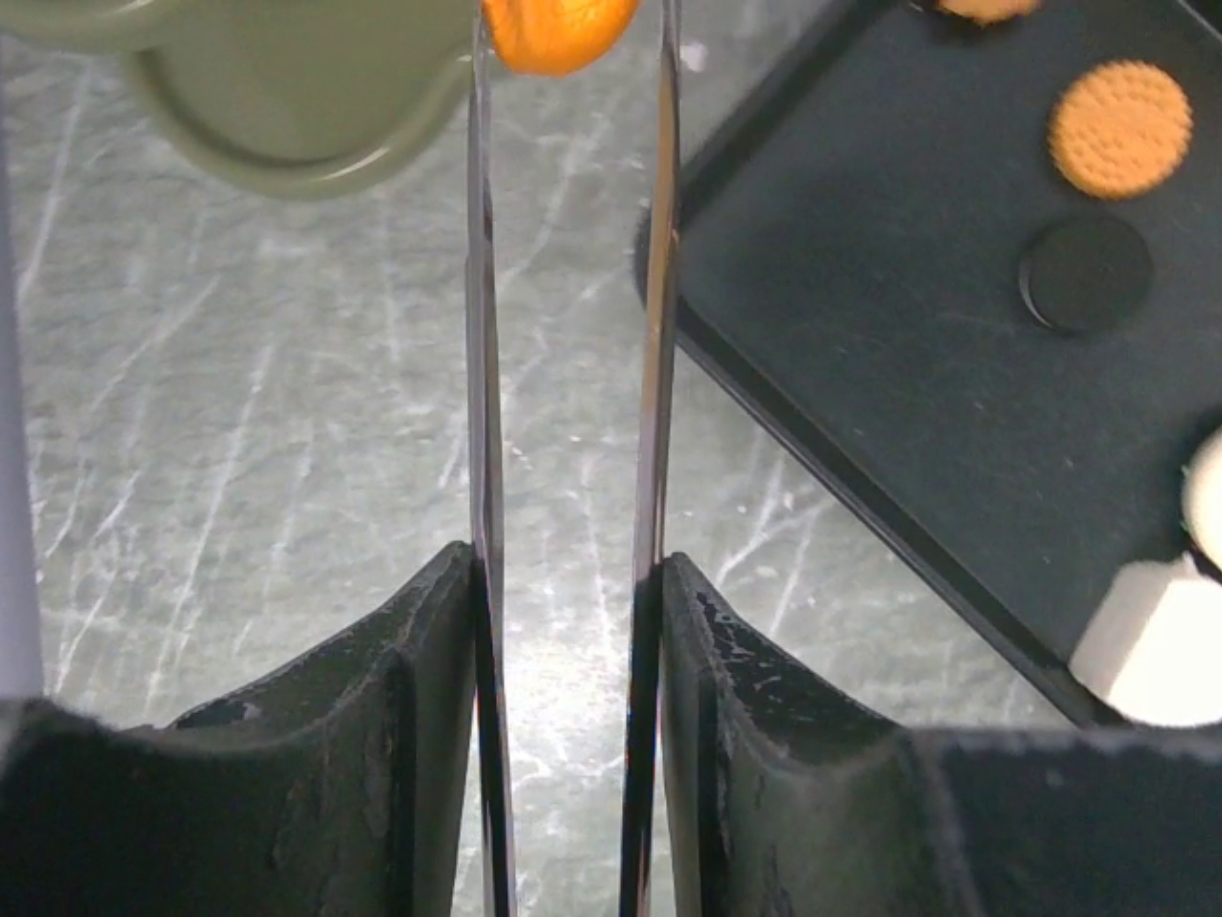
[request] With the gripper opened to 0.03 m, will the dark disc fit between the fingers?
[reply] Nope.
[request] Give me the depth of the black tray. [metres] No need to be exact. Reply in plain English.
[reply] The black tray has a depth from the camera of 0.34 m.
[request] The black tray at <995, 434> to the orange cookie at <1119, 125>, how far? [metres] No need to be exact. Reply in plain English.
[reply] The orange cookie at <1119, 125> lies at a distance from the black tray at <995, 434> of about 0.12 m.
